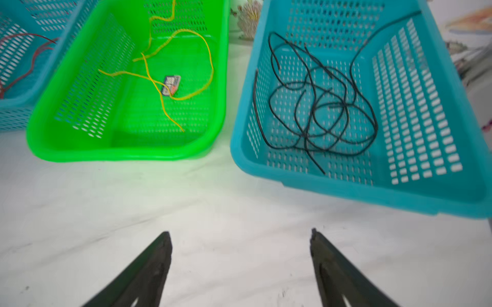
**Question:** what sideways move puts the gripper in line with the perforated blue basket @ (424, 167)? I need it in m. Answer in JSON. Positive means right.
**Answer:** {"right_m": 0.233}

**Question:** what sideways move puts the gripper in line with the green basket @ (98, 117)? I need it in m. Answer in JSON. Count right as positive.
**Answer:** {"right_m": -0.254}

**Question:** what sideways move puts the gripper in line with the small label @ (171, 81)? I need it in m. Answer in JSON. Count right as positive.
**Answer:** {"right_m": -0.149}

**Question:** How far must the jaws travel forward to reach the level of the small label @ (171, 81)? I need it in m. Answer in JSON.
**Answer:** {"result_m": 0.322}

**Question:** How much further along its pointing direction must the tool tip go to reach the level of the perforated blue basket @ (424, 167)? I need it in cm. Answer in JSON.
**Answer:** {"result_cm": 12.4}

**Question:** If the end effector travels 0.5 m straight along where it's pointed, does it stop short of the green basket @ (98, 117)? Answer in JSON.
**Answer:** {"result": false}

